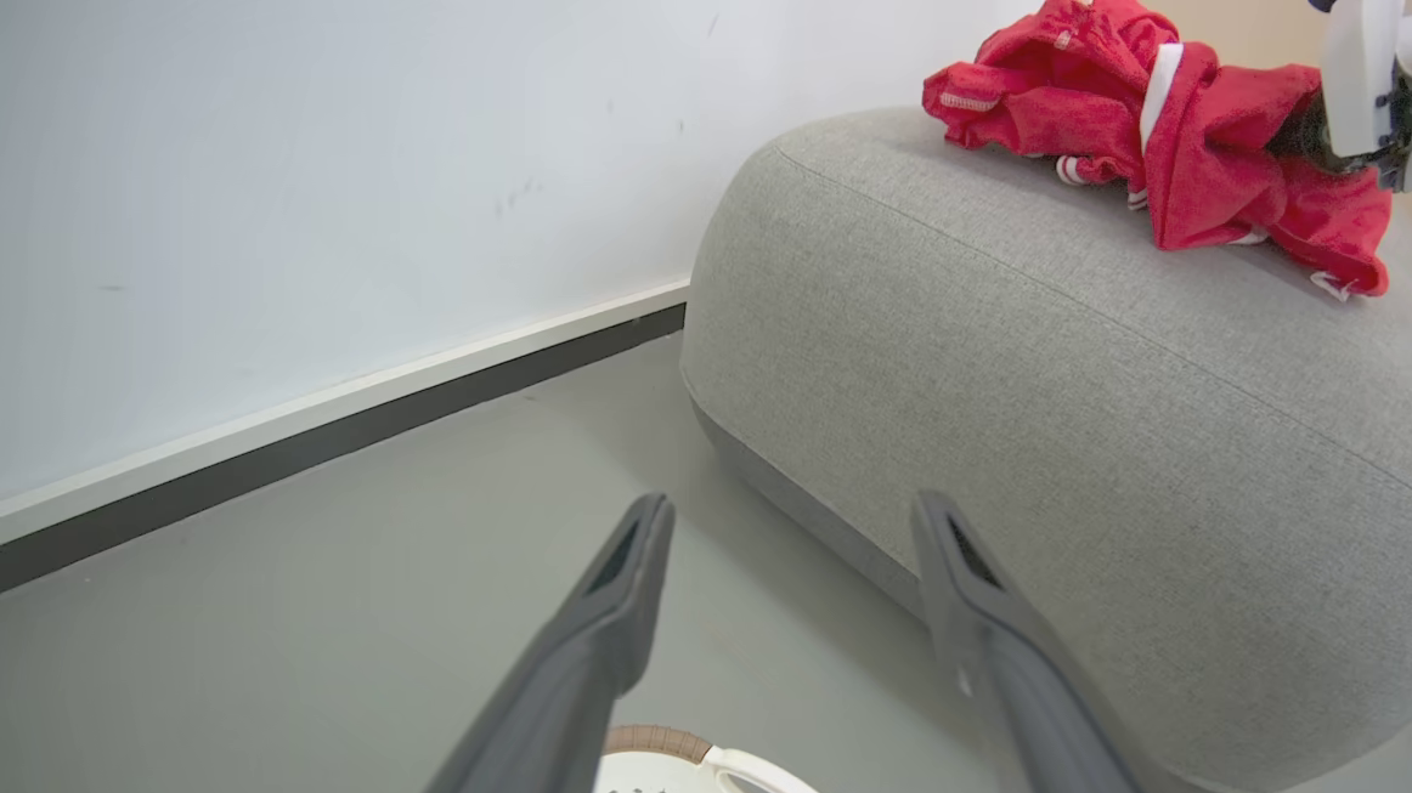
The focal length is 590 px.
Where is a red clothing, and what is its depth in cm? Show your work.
Pixel: (1055, 95)
Endpoints: (977, 59), (1389, 215)
Apparent size = sqrt((1389 - 977)**2 + (215 - 59)**2) = 441 px
Physical size ~ 25.4 cm
Distance from the camera = focal length * physical size / apparent size = 590 * 25.4 / 441 = 34.0 cm
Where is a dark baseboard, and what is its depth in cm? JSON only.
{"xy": [153, 508], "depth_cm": 43.0}
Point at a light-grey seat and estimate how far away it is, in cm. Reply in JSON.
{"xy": [1218, 445], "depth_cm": 29.6}
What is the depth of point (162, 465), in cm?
41.4
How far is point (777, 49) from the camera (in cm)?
64.9
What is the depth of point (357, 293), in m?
0.47
